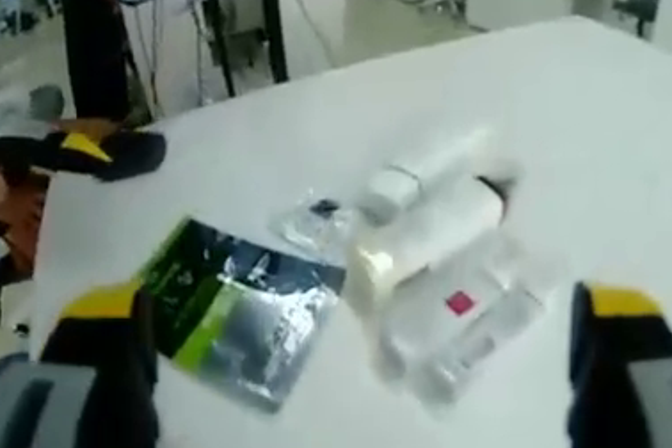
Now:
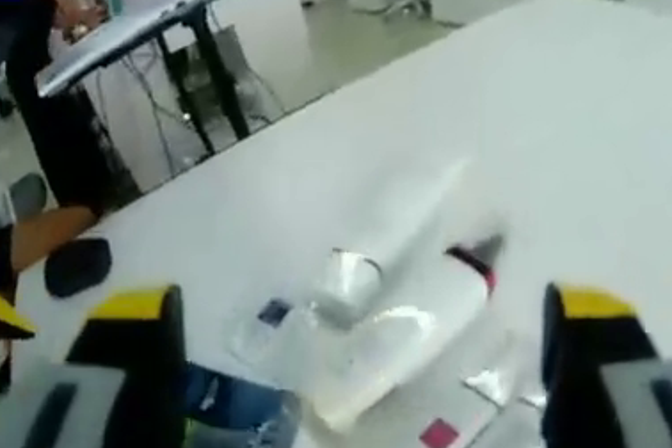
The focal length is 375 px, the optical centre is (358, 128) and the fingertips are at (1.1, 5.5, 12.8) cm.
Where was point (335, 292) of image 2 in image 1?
[385, 193]
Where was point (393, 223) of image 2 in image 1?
[431, 158]
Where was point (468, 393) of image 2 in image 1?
[484, 278]
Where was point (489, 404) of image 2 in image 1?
[499, 289]
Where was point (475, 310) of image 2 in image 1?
[491, 224]
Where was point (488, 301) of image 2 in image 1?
[501, 224]
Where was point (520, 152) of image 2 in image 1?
[537, 132]
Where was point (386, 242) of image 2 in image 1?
[425, 169]
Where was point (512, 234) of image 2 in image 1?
[524, 184]
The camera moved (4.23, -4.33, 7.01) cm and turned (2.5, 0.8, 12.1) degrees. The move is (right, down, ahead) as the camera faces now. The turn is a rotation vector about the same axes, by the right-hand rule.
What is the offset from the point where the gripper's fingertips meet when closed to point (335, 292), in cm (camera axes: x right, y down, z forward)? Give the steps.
In image 1: (385, 193)
Lens distortion: too large to triangulate
Estimated depth ≈ 22.1 cm
Right of the camera ≈ -1.5 cm
Down from the camera ≈ 10.4 cm
From the fingertips = (right, down, depth) − fingertips = (-1.5, 10.4, 22.1) − (1.1, 5.5, 12.8) = (-2.6, 4.9, 9.3) cm
Between the fingers? no
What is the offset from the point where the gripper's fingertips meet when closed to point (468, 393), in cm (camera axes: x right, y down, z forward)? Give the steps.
In image 1: (484, 278)
Lens distortion: too large to triangulate
Estimated depth ≈ 14.3 cm
Right of the camera ≈ 5.4 cm
Down from the camera ≈ 13.0 cm
From the fingertips = (right, down, depth) − fingertips = (5.4, 13.0, 14.3) − (1.1, 5.5, 12.8) = (4.3, 7.5, 1.5) cm
Between the fingers? no
